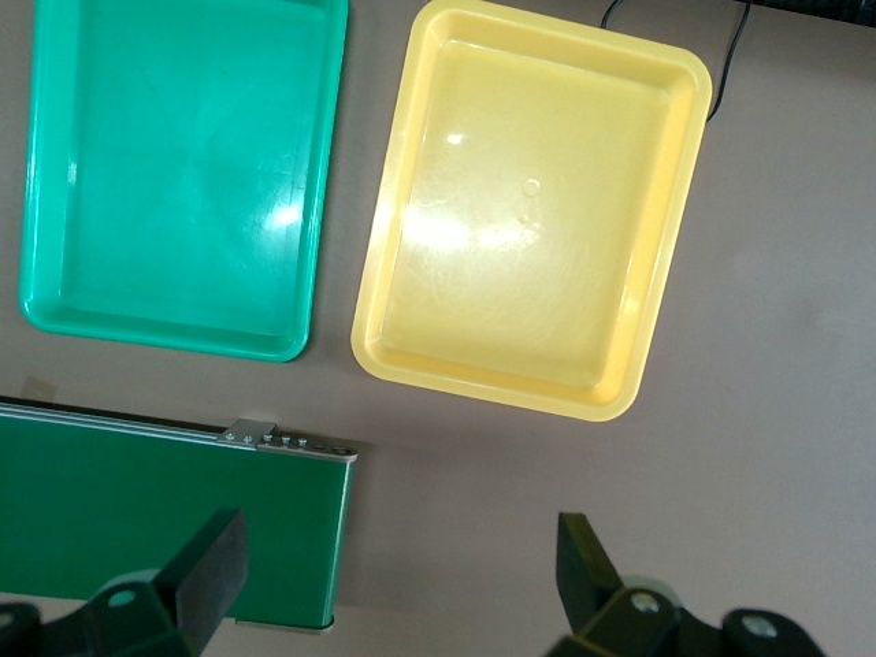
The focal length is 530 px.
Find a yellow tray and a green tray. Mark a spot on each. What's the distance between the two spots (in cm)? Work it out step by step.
Yellow tray: at (545, 136), depth ≈ 48.1 cm
Green tray: at (184, 112), depth ≈ 46.9 cm
Offset across the image ≈ 32.5 cm
Depth offset = 48.1 - 46.9 = 1.2 cm
Distance = sqrt(offset across the image^2 + depth offset^2) = sqrt(32.5^2 + 1.2^2) = 32.5 cm
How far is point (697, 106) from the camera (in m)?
0.45
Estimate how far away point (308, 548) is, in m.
0.45
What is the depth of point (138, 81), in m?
0.47
